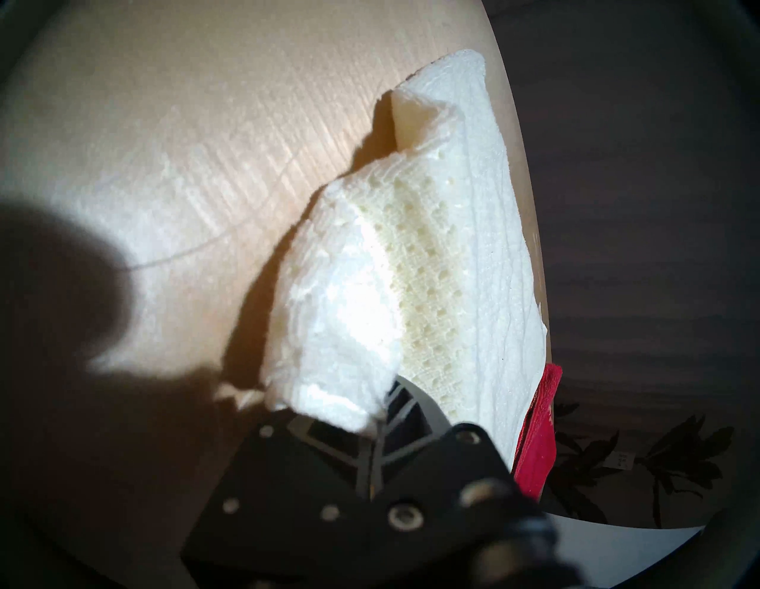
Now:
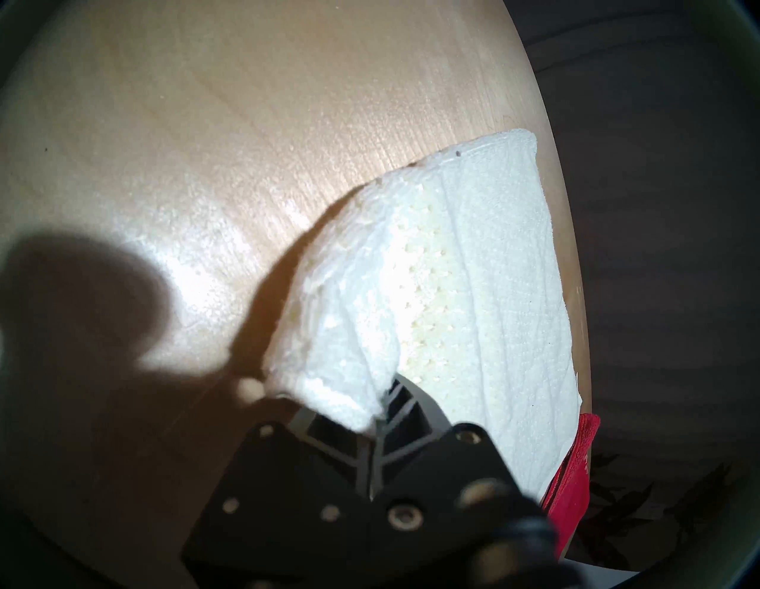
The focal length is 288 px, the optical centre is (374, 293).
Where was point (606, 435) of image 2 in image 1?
[566, 384]
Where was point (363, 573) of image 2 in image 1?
on the gripper
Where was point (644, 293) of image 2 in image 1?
[600, 244]
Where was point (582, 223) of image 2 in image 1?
[538, 174]
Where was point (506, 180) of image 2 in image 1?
[446, 78]
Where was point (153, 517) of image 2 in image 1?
on the gripper
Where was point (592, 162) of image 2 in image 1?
[548, 110]
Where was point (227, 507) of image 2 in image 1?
on the gripper
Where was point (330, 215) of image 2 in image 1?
moved
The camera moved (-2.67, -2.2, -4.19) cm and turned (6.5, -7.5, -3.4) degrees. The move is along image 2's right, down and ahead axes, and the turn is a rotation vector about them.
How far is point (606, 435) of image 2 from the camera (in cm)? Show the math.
In image 1: (566, 384)
Lens distortion: too large to triangulate
Depth ≈ 111.6 cm
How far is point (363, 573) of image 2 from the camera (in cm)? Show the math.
In image 1: it moves with the camera, so can't triangulate
Depth ≈ 3.8 cm
